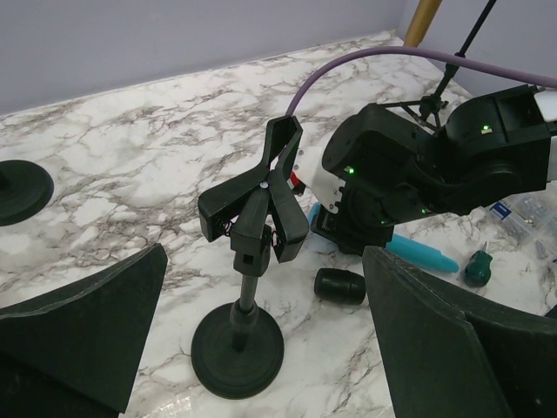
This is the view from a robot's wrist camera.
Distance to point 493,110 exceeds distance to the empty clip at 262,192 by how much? 103mm
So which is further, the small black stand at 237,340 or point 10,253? point 10,253
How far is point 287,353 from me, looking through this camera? 415mm
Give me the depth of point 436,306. 83mm
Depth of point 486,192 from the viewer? 266mm
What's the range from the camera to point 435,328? 83mm
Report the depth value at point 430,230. 554mm
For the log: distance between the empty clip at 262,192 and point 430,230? 472mm
